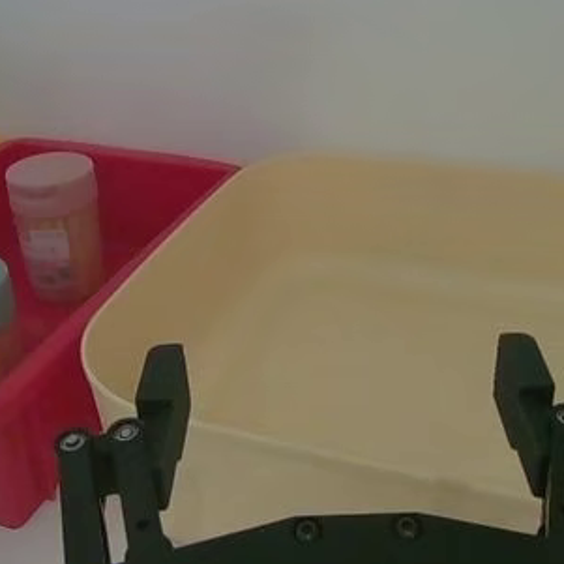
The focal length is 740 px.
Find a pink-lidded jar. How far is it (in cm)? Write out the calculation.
Position in the image: (53, 184)
Edges: (46, 155), (71, 301)
Size in the image = sqrt((71 - 46)**2 + (301 - 155)**2) = 148 px
Actual size ~ 8.9 cm
Distance = focal length * actual size / size in the image = 740 * 8.9 / 148 = 44.5 cm
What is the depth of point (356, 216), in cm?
47.2
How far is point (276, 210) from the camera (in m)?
0.470
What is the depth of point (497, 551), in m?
0.110
